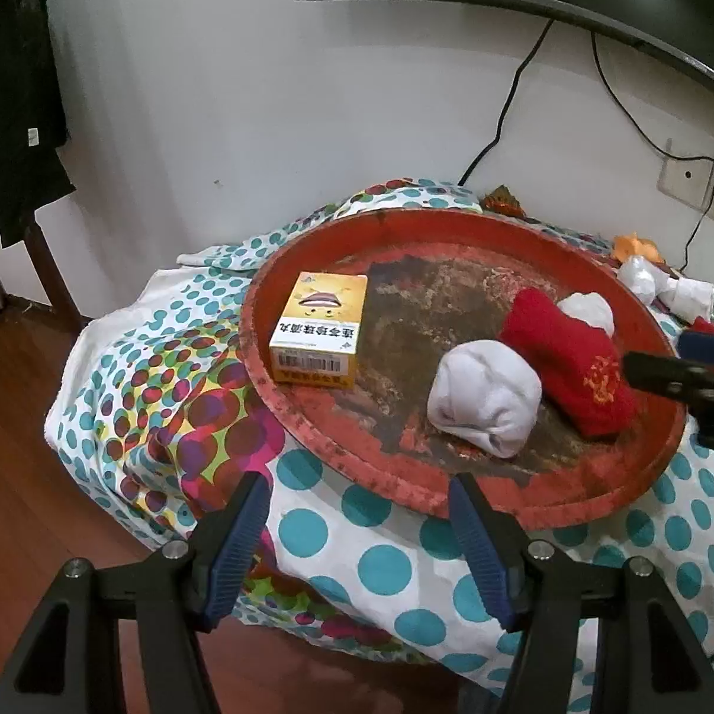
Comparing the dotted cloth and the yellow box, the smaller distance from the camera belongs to the dotted cloth.
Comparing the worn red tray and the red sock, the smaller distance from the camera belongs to the worn red tray.
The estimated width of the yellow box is 0.051 m.
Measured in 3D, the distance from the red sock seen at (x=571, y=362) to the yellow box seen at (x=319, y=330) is 0.153 m.
